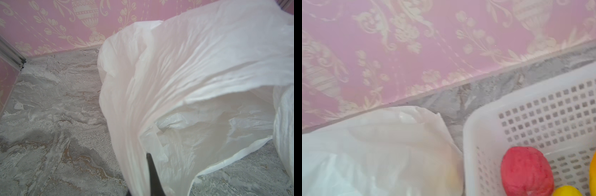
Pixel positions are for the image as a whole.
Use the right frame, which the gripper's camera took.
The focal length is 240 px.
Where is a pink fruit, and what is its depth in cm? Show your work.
Pixel: (526, 176)
Edge pixels: (502, 181), (551, 167)
Apparent size = sqrt((551 - 502)**2 + (181 - 167)**2) = 51 px
Physical size ~ 6.4 cm
Depth = focal length * physical size / apparent size = 240 * 6.4 / 51 = 30.1 cm
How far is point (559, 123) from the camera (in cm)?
35.0
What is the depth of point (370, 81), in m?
0.63
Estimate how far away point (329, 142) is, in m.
0.25
